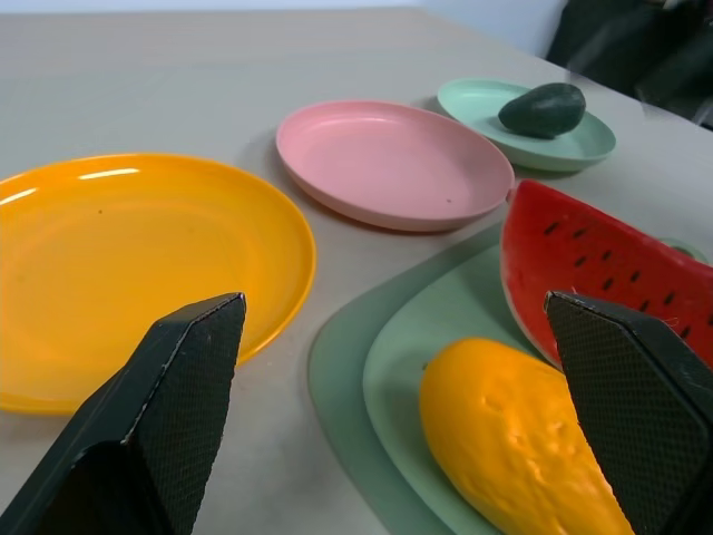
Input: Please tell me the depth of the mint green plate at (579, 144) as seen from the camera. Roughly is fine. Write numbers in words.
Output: eighteen inches
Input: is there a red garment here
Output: no
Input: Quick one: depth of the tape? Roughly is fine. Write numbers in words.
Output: no tape in view
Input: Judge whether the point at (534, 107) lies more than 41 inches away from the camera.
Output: no
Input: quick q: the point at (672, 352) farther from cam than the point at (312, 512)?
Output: no
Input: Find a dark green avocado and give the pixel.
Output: (543, 109)
